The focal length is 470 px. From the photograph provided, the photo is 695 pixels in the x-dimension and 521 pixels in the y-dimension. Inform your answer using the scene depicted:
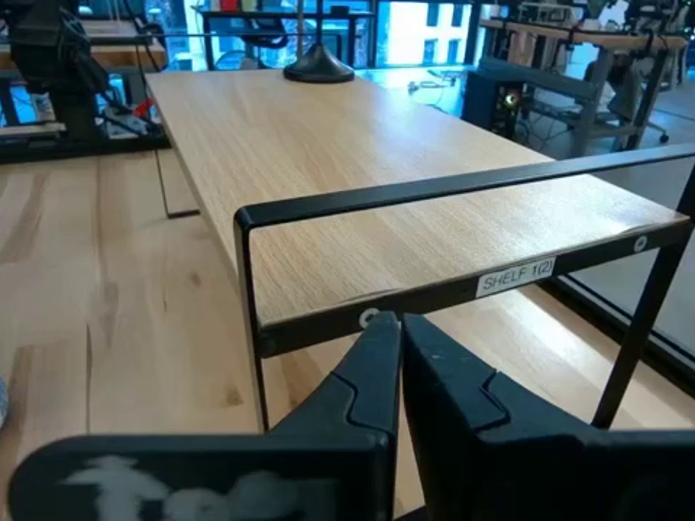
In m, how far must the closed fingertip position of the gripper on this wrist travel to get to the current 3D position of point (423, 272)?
0.058

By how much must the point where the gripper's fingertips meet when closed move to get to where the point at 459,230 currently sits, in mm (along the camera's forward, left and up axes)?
(81, -31, 31)

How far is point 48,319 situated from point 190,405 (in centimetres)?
15.3

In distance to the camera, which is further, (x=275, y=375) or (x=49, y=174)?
(x=49, y=174)

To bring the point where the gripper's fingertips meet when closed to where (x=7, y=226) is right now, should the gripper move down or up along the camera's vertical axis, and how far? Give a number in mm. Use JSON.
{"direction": "up", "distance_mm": 54}

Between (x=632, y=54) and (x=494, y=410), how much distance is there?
3.394 meters

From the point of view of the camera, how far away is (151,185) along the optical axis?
23.10 inches

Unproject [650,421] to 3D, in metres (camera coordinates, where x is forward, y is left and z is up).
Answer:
(0.295, -0.197, -0.105)

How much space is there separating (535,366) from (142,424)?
0.263 metres

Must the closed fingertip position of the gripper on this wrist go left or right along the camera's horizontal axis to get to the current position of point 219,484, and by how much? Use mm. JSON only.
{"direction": "left", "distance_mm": 24}

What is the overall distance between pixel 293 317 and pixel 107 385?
21.7 cm

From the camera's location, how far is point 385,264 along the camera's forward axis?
0.168 meters

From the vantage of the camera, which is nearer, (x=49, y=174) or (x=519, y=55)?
(x=49, y=174)

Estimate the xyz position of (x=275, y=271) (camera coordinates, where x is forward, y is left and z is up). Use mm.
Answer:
(163, 24, -4)

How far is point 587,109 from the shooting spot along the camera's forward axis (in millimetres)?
2749

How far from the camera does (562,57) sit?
9.738 feet

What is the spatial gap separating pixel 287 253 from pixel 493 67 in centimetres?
351.9

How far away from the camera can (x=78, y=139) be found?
670 millimetres

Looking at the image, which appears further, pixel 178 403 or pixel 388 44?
pixel 388 44

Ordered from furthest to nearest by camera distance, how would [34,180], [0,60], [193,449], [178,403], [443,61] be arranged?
[443,61], [0,60], [34,180], [178,403], [193,449]

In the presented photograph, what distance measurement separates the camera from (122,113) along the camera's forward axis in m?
0.718

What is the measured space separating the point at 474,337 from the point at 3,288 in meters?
0.386

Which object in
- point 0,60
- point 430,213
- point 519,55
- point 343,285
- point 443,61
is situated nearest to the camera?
point 343,285

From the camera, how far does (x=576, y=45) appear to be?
9.440 ft

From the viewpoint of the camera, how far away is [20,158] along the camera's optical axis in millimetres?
642

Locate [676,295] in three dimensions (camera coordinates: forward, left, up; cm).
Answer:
(180.3, -130.5, -14.1)

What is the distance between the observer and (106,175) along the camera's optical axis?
608 millimetres
